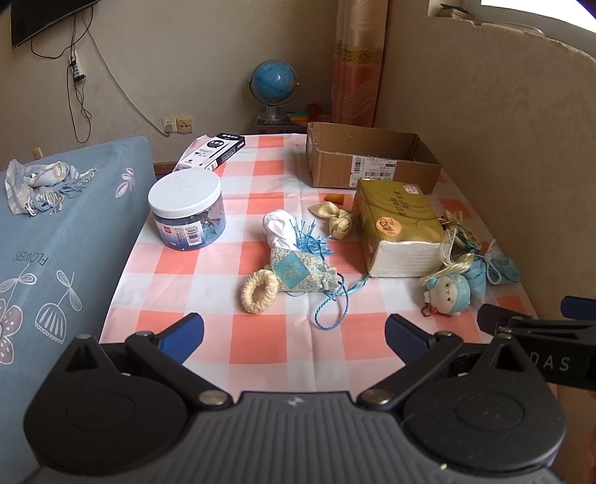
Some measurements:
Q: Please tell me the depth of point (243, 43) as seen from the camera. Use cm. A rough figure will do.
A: 102 cm
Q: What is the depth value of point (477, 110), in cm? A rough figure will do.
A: 40 cm
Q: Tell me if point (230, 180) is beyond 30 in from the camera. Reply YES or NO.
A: NO
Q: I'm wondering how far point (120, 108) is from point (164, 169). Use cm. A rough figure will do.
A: 48 cm
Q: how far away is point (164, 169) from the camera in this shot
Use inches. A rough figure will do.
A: 57 in
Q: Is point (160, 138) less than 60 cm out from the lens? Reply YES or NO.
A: NO
